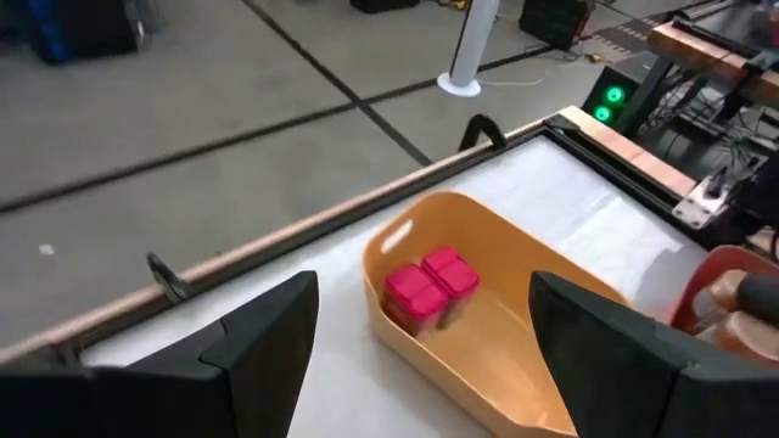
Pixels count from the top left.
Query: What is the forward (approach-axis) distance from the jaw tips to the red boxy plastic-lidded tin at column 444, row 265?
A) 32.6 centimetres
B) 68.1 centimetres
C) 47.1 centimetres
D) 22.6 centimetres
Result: A
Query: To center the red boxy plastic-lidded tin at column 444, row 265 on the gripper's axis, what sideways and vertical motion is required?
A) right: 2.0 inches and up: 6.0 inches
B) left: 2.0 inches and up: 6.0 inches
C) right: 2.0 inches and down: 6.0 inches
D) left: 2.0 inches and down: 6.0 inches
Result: C
